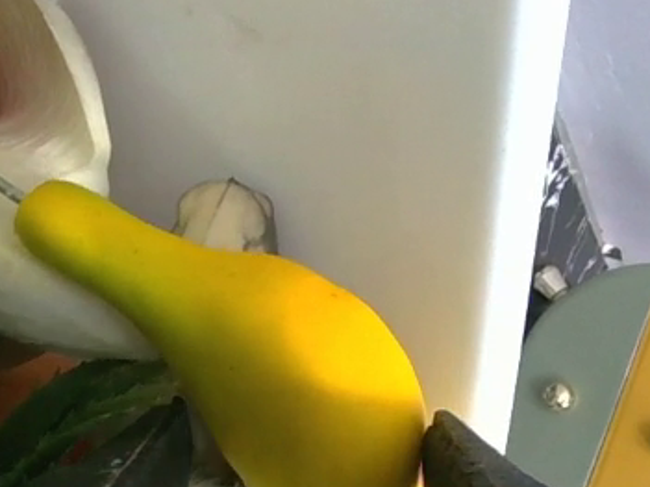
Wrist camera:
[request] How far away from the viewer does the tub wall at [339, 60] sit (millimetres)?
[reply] 151 millimetres
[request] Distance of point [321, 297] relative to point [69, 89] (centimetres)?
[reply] 6.7 centimetres
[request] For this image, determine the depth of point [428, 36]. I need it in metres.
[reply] 0.138 metres
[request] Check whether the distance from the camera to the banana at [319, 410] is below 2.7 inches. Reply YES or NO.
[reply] NO
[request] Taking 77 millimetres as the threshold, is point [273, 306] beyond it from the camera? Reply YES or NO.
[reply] YES
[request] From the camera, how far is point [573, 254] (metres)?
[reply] 0.680 metres
